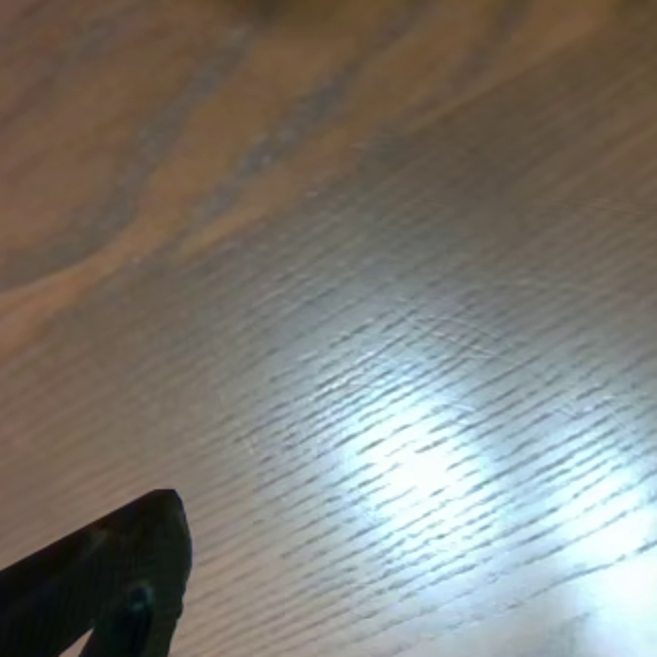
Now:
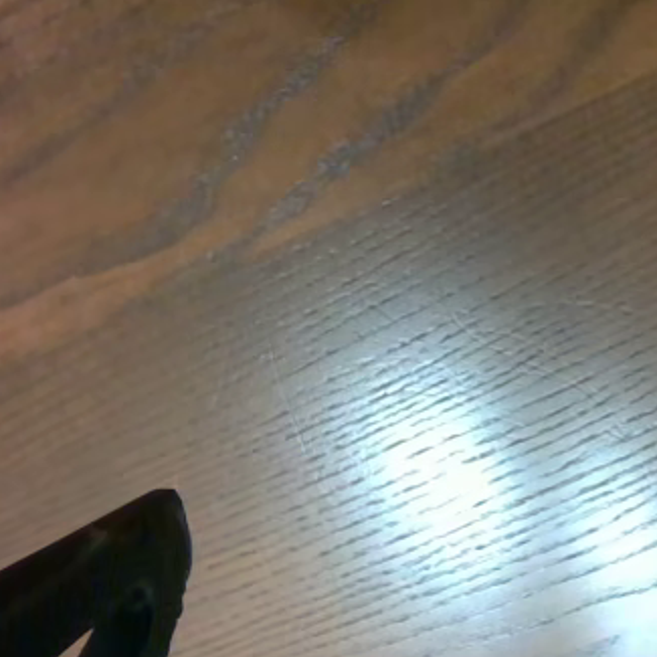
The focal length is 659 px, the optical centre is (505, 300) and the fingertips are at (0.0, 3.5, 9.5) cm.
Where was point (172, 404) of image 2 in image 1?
[111, 417]
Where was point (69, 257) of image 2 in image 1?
out of view
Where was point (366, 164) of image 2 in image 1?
[289, 157]
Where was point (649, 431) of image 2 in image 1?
[601, 406]
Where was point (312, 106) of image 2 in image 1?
[227, 100]
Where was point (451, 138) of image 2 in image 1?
[374, 124]
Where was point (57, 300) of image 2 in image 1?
out of view
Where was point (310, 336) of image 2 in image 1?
[248, 337]
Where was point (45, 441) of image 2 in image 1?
out of view
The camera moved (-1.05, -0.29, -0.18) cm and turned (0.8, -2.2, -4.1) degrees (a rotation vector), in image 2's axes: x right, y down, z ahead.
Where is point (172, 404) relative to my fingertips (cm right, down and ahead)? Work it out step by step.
Match in image 1: (111, 417)
Lens distortion: small
With the camera's turn undone = (111, 417) rotated by (-0.8, 2.2, 4.1) degrees = (136, 397)
Shift in x = 136 − 172 = -36 px
Pixels from centre = 136 − 505 = -369 px
Depth = (focal length × move right − pixels from centre × move ahead) ÷ shift = (659 × (-1.05) − (-369) × (-0.18)) ÷ (-36) = (-691.95 − 66.42) ÷ (-36) = -758.37 ÷ (-36) = 21.1 cm
Right of the camera = (x − centre x) × depth ÷ focal length = (172 − 505) × 21.1 ÷ 659 = -10.7 cm
Down from the camera = (y − centre y) × depth ÷ focal length = (404 − 300) × 21.1 ÷ 659 = 3.3 cm
From the fingertips = (right, down, depth) − fingertips = (-10.7, 3.3, 21.1) − (0.0, 3.5, 9.5) = (-10.7, -0.2, 11.6) cm
Between the fingers? no
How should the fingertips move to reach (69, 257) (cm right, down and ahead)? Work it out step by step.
Match in image 1: out of view, so can't triangulate
Estimated depth ≈ 19.5 cm
Right of the camera ≈ -13.1 cm
Down from the camera ≈ -1.3 cm
From the fingertips = (right, down, depth) − fingertips = (-13.1, -1.3, 19.5) − (0.0, 3.5, 9.5) = (-13.1, -4.8, 10.0) cm
Between the fingers? no
